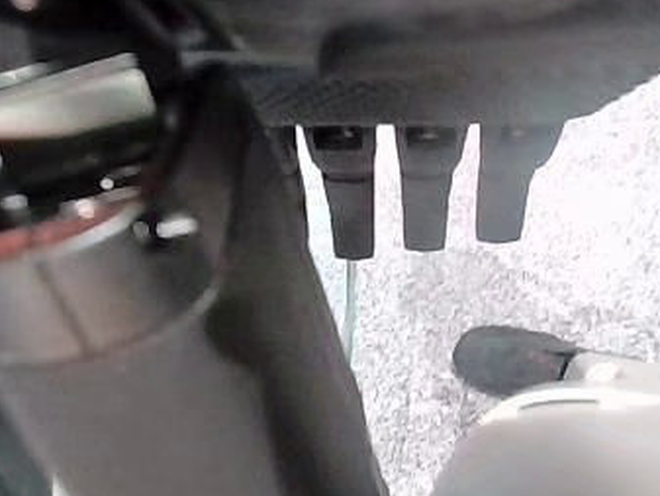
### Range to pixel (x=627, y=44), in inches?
about 2.2 inches

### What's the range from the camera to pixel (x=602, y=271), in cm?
about 57.1 centimeters

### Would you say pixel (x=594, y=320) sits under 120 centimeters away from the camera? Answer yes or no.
yes

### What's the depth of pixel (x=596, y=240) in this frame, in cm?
about 57.7 centimeters

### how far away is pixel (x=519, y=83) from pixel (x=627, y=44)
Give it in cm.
about 1.2 centimeters

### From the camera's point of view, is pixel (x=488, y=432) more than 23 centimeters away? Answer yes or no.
no

